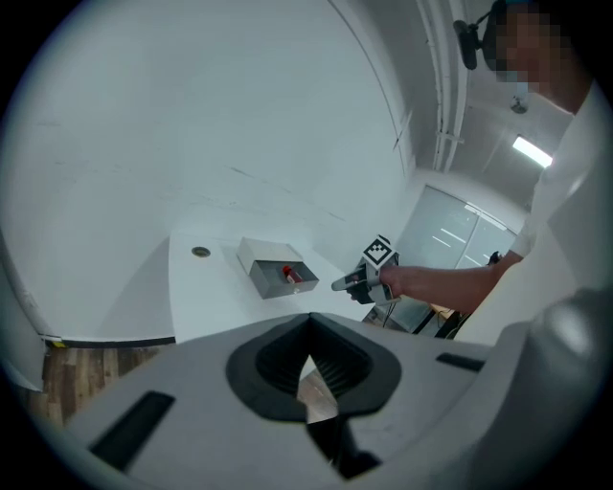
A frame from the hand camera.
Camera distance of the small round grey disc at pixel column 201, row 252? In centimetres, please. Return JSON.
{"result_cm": 44.5}

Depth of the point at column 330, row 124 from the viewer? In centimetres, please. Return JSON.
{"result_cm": 64.2}

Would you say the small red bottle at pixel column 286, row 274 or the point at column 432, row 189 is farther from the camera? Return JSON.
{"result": "point at column 432, row 189"}

